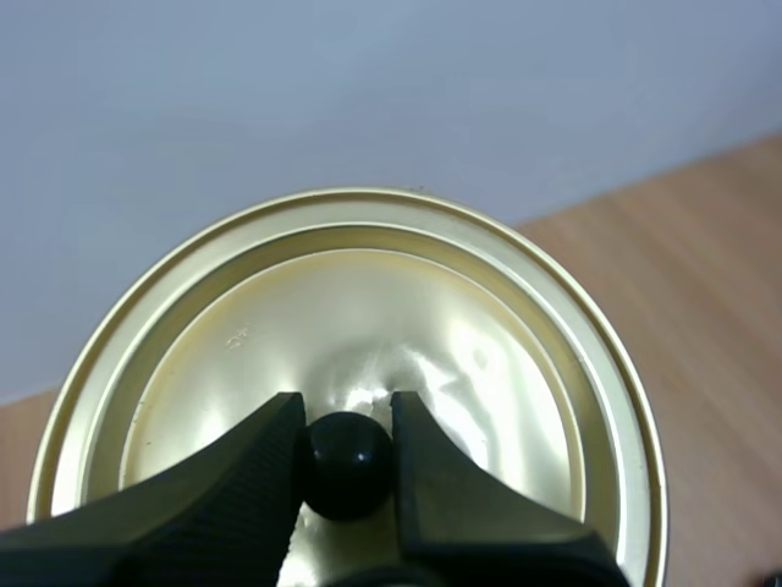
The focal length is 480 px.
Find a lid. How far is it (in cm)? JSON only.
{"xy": [346, 299], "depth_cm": 16.1}
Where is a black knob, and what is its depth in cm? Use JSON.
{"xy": [346, 449], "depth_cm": 11.5}
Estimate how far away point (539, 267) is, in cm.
15.7
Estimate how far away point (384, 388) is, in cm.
15.3
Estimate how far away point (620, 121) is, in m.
0.402
